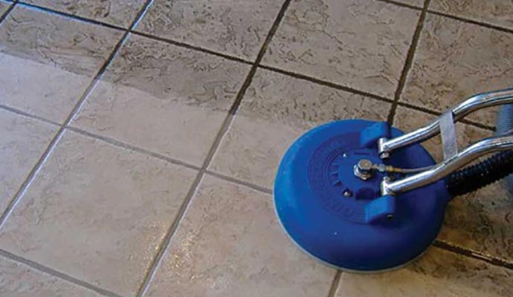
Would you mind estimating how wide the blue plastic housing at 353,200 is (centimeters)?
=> 34 cm
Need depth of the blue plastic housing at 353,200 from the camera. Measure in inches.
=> 78 in
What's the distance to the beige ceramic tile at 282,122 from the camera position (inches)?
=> 87 in
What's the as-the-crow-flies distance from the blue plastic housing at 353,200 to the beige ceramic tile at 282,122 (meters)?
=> 0.31 m
